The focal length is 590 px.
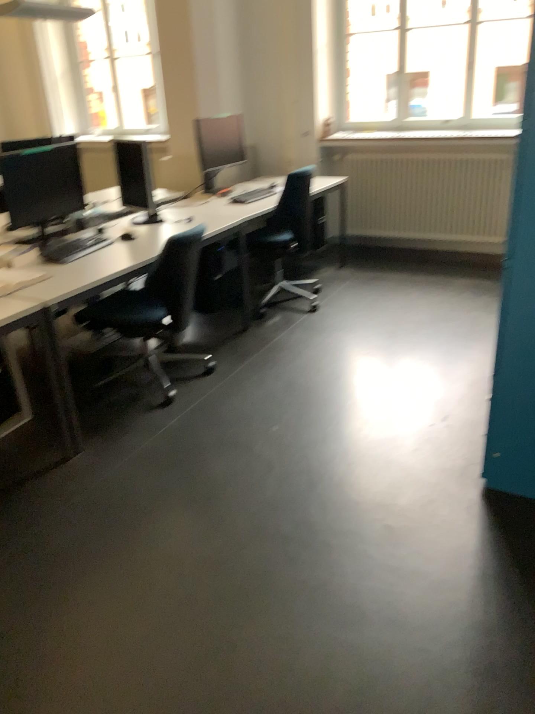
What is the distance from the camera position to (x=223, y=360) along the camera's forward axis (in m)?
3.44

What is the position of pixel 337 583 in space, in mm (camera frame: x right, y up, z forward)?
(225, -741, 1887)

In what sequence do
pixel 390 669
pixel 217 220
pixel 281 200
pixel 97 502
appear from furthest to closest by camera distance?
pixel 281 200 → pixel 217 220 → pixel 97 502 → pixel 390 669

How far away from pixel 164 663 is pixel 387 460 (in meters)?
1.19

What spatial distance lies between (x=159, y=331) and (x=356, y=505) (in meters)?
1.43

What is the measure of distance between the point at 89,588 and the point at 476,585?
1227 mm

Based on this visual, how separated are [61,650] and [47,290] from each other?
1.36m

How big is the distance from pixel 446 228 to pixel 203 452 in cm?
328

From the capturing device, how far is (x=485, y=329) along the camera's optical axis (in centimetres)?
360

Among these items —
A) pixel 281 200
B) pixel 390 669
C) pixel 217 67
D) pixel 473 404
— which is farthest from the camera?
pixel 217 67

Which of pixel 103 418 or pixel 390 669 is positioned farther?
pixel 103 418

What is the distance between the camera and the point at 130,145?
3.47 metres

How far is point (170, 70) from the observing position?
4.58m

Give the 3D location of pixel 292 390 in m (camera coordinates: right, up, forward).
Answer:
(0.14, -0.21, 3.07)

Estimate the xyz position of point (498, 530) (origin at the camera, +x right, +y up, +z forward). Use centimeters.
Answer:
(81, -63, 207)

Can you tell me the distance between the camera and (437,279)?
447 cm

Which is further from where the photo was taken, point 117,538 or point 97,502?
point 97,502

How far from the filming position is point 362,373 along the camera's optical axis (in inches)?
126

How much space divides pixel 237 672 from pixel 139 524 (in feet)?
2.33

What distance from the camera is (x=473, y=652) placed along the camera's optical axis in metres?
1.62

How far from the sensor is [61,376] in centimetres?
259

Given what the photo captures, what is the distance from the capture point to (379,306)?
403 cm

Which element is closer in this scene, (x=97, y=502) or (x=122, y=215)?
(x=97, y=502)
